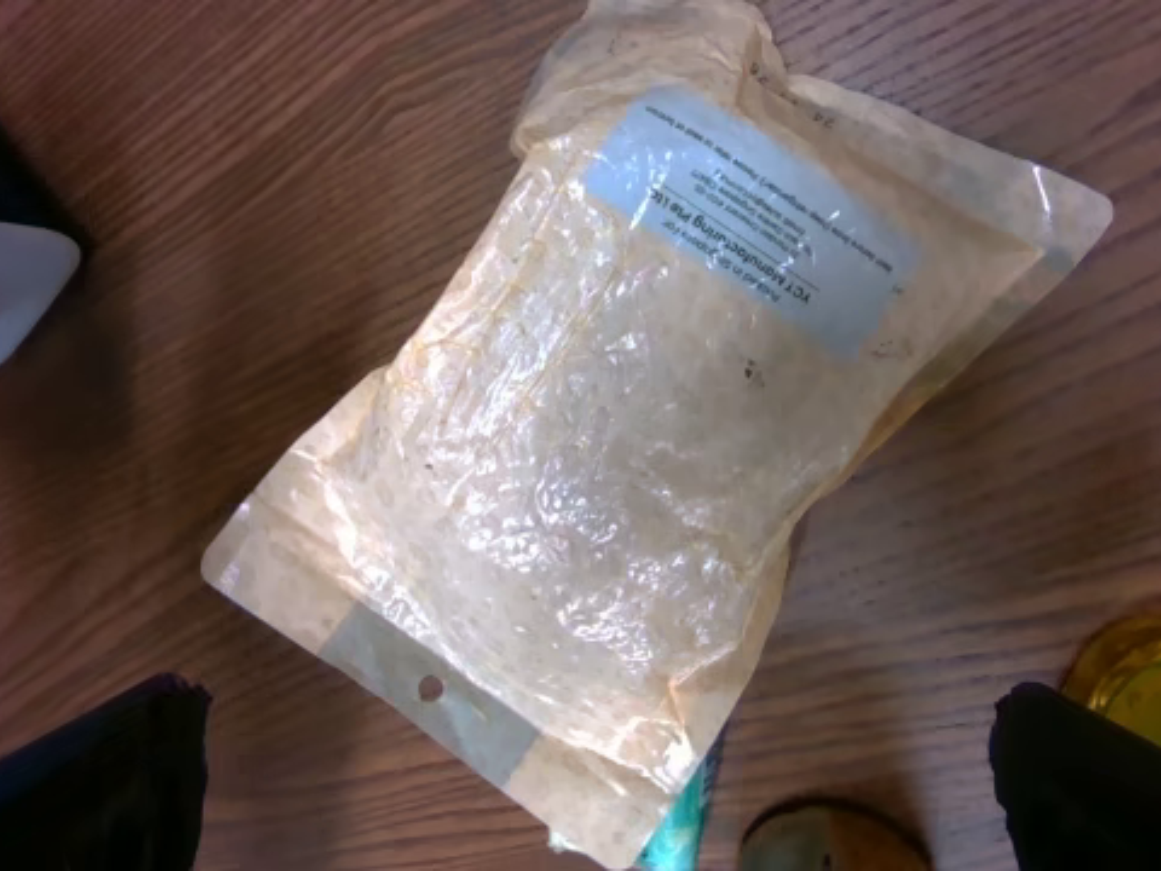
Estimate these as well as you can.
grip width for the white label at pixel (692, 172)	3 cm
depth to the white label at pixel (692, 172)	18 cm
the packet at pixel (763, 252) range from camera	19 cm
the white label at pixel (692, 172) longest visible dimension	8 cm
